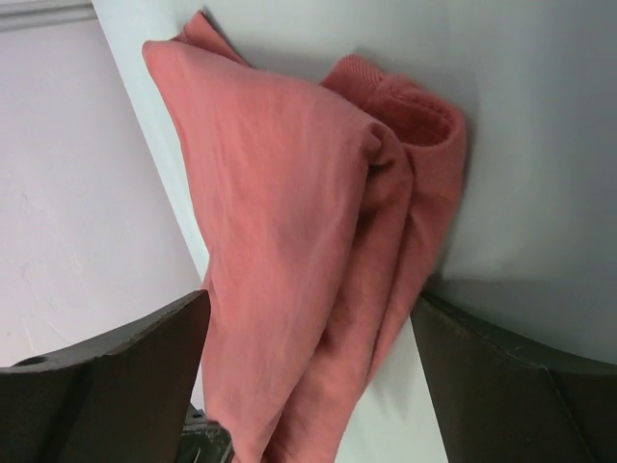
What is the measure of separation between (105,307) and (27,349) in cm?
14.7

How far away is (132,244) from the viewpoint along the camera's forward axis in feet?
2.52

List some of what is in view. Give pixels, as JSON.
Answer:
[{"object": "bunched cloth", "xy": [289, 212]}]

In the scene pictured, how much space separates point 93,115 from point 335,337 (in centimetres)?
72.6

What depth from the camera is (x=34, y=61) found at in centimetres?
64.4

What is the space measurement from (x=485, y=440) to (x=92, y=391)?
0.10 m

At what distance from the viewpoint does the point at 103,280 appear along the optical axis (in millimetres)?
756

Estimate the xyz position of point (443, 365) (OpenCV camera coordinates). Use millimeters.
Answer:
(44, 44, 122)

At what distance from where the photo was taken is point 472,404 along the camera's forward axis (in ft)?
0.34

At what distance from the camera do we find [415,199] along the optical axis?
0.13 metres

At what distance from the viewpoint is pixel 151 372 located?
0.10 m

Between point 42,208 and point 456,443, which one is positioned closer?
point 456,443

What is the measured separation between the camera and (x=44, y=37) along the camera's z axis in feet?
2.12

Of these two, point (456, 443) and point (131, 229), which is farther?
point (131, 229)

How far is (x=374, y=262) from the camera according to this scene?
0.14 metres

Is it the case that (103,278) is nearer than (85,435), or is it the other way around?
(85,435)

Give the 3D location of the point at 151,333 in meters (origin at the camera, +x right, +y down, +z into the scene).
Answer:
(-0.043, 0.029, 0.105)

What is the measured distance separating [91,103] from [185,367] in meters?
0.72
